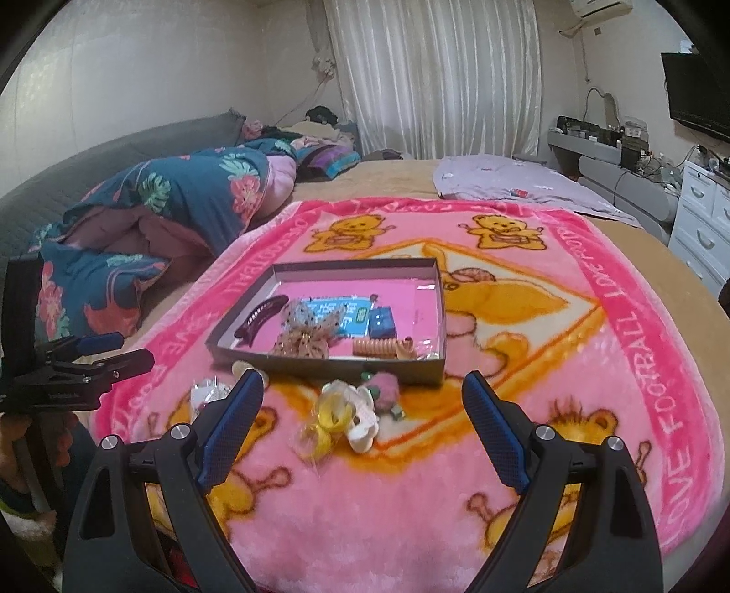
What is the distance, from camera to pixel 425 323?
0.37 metres

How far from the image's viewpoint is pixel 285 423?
0.860 feet

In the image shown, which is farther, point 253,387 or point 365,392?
point 365,392

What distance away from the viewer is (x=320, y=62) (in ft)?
6.66

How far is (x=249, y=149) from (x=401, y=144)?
2120mm

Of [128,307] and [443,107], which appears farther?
[443,107]

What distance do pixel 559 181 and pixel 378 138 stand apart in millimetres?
1988

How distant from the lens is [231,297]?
1.652 feet

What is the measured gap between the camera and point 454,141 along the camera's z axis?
2.31m

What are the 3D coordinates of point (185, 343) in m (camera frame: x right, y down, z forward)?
(-0.293, 0.073, 0.395)

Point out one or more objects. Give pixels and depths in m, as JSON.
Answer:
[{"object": "yellow-and-white hair clip", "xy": [342, 413], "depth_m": 0.233}]

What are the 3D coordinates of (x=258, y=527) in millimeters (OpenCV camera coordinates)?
(-91, 199, 172)

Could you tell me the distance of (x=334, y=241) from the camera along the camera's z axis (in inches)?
24.97

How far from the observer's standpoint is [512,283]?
0.42 meters

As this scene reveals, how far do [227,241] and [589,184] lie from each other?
95.85 inches

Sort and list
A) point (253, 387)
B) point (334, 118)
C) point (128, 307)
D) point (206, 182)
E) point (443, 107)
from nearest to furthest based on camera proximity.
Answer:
1. point (253, 387)
2. point (128, 307)
3. point (206, 182)
4. point (443, 107)
5. point (334, 118)

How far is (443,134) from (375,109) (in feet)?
2.35

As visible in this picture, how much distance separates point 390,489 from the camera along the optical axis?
0.20 metres
